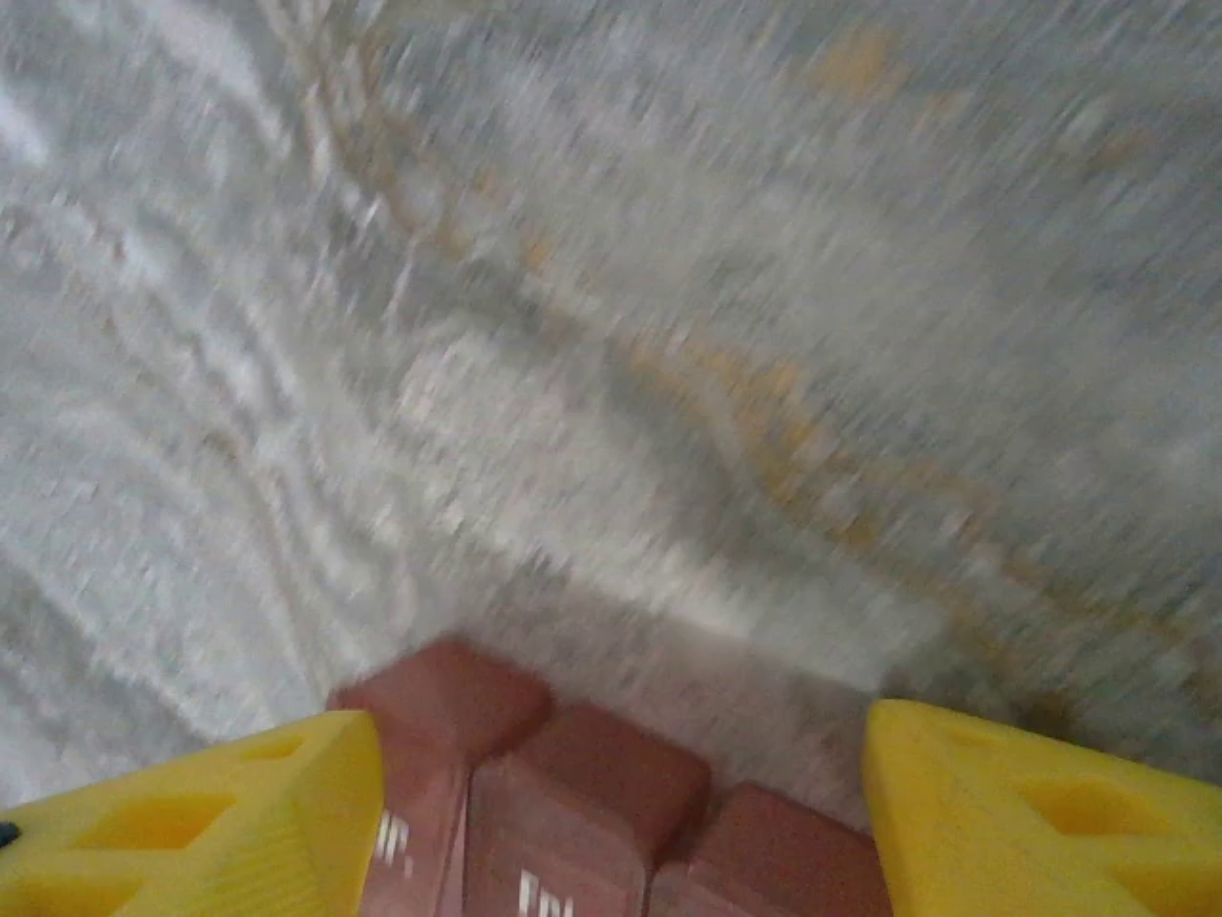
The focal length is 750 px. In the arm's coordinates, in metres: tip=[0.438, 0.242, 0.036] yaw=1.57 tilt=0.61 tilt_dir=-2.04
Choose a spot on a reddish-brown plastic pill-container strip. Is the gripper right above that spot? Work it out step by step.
Reddish-brown plastic pill-container strip: at (579, 812)
Going straight down, the gripper lands at: (687, 681)
Offset right in the image ≈ -0.005 m
Offset up in the image ≈ -0.009 m
Image right, in the arm's axes = (cos(yaw), sin(yaw)) = (cos(1.57), sin(1.57)) = (0.001, 1.000)
Image up, in the arm's axes = (-sin(yaw), cos(yaw)) = (-1.000, 0.001)
Move = offset right · image right + offset up · image up = -0.005 · (0.001, 1.000) + (-0.009) · (-1.000, 0.001) = (0.009, -0.005) m
Target = tip + move = (0.438, 0.242) + (0.009, -0.005) = (0.447, 0.237) m
Length of the move = √(0.009² + (-0.005)²) = 0.010 m
Lined up (within 0.02 m)? 0.010 < 0.02, so yes
